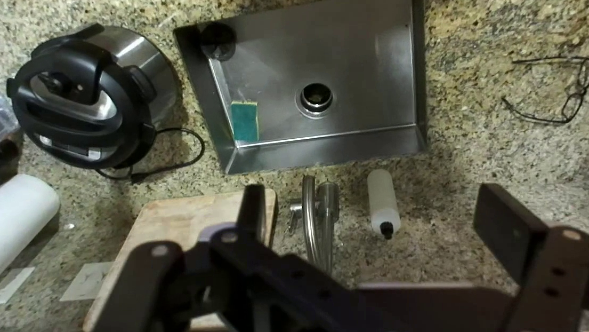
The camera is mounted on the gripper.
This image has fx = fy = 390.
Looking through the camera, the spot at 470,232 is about 33.2 inches away.
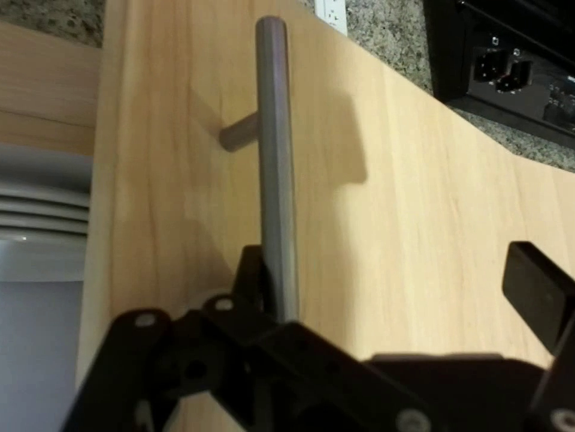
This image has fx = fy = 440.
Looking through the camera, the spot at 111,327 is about 4.2 inches away.
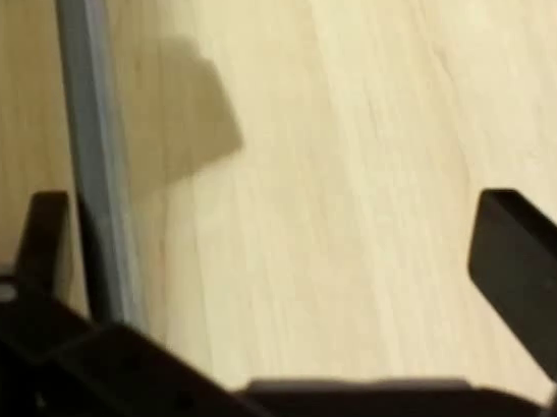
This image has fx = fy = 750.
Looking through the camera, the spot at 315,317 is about 8.8 inches away.
